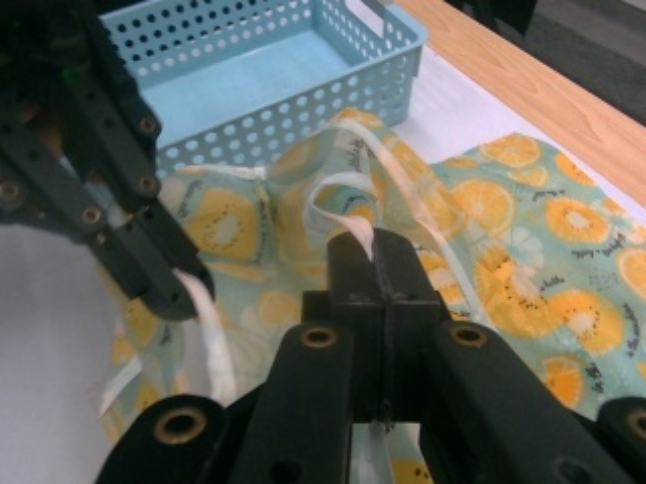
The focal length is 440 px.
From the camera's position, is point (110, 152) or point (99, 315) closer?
point (110, 152)

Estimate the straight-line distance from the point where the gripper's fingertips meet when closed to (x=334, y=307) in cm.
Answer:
3.4

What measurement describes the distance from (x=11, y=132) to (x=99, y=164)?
28 millimetres

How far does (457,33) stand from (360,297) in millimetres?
529

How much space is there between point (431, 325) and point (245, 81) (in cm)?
44.3

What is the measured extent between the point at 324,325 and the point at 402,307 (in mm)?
15

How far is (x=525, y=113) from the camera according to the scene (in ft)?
1.404

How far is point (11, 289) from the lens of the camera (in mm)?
348

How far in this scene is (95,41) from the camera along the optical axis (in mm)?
152

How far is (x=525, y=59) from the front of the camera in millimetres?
478

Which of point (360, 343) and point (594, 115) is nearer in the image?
point (360, 343)

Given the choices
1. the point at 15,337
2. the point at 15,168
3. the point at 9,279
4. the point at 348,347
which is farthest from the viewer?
the point at 9,279

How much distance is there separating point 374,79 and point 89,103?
9.75 inches

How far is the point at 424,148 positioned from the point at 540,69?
0.190 metres

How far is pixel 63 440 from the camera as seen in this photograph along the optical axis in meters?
0.278

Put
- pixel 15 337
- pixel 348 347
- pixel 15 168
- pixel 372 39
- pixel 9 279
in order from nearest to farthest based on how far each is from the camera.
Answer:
1. pixel 348 347
2. pixel 15 168
3. pixel 15 337
4. pixel 9 279
5. pixel 372 39

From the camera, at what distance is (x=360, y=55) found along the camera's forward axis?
0.446 m

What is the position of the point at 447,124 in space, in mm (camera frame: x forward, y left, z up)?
(403, -115, 109)

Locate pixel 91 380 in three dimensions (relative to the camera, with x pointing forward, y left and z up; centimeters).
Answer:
(30.0, 15.8, -9.5)

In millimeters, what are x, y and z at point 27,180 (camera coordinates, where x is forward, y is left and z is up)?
(133, 90, 19)

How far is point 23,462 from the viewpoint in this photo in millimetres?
274

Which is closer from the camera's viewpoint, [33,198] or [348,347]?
[348,347]

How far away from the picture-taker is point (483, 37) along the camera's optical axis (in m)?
0.507

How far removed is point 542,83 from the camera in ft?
1.482

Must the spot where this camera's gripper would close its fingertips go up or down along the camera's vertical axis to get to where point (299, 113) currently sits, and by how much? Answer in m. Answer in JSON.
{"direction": "up", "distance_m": 0.106}

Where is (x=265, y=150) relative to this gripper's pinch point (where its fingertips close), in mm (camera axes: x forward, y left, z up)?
(244, 56, 81)

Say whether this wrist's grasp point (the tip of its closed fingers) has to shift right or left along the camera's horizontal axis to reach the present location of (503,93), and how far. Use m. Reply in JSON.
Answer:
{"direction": "right", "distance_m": 0.176}
